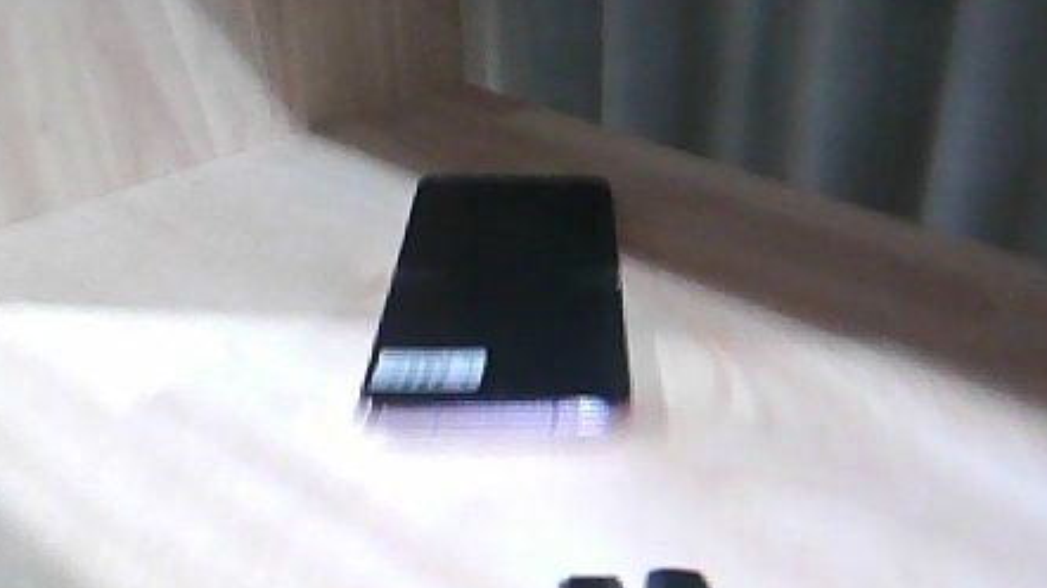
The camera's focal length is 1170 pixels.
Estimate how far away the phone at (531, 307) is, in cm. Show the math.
Actual size ≈ 7.7 cm
Edges: (382, 307), (624, 307)
Apparent size = 624 − 382 = 242 px
Depth = focal length × actual size ÷ apparent size = 1170 × 7.7 ÷ 242 = 37.2 cm
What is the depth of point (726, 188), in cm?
47.1
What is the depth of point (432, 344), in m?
0.351
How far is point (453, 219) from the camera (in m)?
0.433
